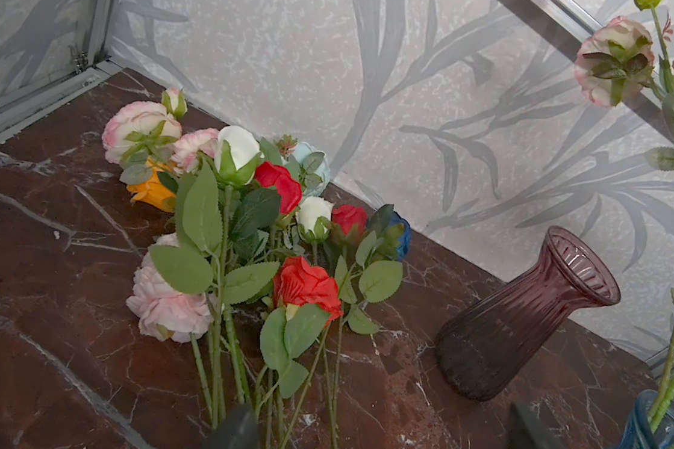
Q: If you trim the photo inward from its right edge, which gets cut off first, the red rose at <275, 179> or the dark vase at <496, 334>?
A: the dark vase
Q: With only the camera's flash as light, would the broad serrated leaf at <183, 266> receive less flash light than the dark vase?
A: no
Q: If the camera pans left, does the broad serrated leaf leave the frame later or earlier than whatever is at the centre right now?
A: later
Q: A robot ignoring depth compares the image sizes of the broad serrated leaf and the dark vase. Would it overestimate or underestimate the true size of the dark vase relative to the broad serrated leaf?
A: underestimate
Q: With the camera turning leftward, would whatever is at the centre of the current view leave the shot earlier or later than the dark vase?
A: later
Q: Scanning the photo from its right edge to its left, does the centre come after or before the broad serrated leaf?
A: before
